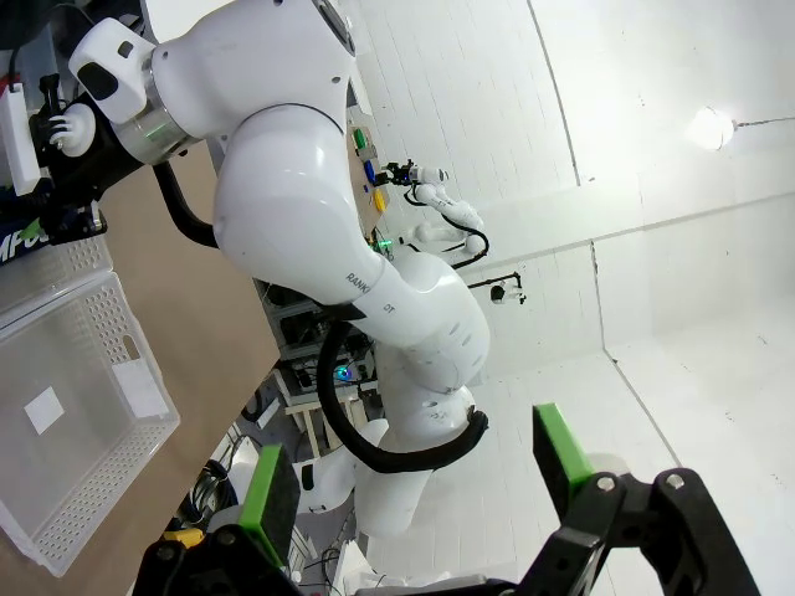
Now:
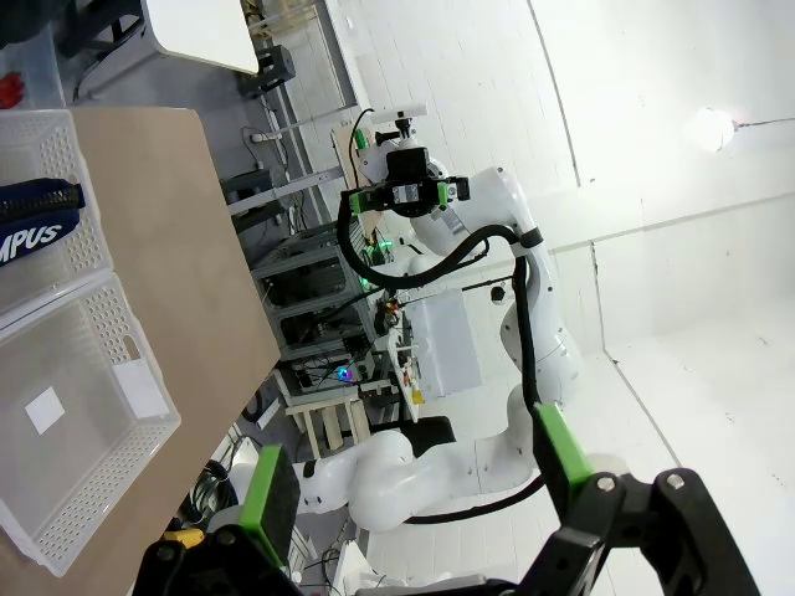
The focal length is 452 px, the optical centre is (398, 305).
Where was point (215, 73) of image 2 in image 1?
hidden
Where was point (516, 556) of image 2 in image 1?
[515, 556]
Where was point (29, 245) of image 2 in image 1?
[28, 244]
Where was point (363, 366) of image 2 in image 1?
[363, 366]
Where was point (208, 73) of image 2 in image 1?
hidden
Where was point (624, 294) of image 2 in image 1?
[623, 294]
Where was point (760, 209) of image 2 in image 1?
[760, 208]
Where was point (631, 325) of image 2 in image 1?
[631, 325]
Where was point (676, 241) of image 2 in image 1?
[675, 240]
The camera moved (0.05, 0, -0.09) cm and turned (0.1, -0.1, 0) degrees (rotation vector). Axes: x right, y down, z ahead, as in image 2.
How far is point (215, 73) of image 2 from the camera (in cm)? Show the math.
Same point in image 1: hidden, so can't triangulate
Depth by eye ≈ 284.7 cm
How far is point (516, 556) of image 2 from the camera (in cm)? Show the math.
Same point in image 1: (515, 556)
Lens distortion: too large to triangulate
Depth by eye ≈ 259.9 cm
